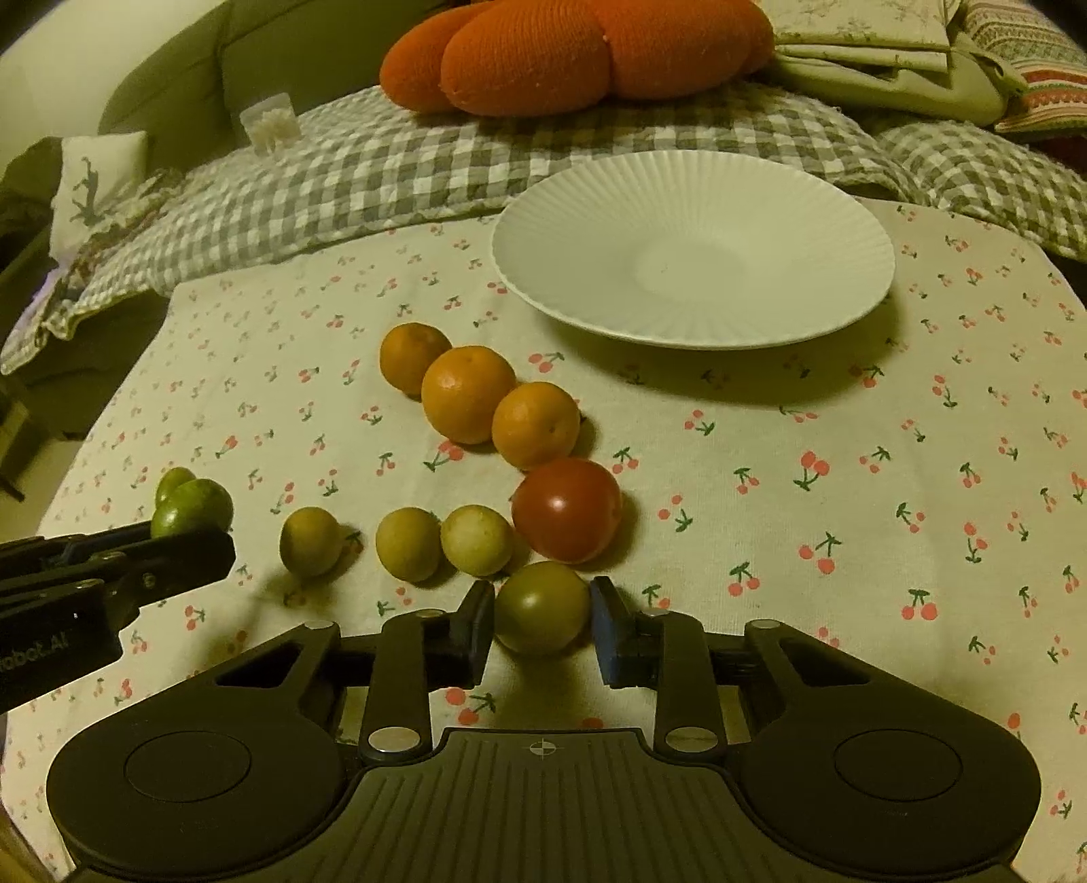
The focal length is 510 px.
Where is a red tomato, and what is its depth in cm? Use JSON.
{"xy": [566, 510], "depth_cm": 16.5}
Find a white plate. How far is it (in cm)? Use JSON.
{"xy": [693, 197], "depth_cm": 28.2}
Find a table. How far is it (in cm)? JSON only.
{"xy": [850, 517], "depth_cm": 16.4}
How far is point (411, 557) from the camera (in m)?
0.17
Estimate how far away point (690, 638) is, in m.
0.09
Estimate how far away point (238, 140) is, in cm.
77.6
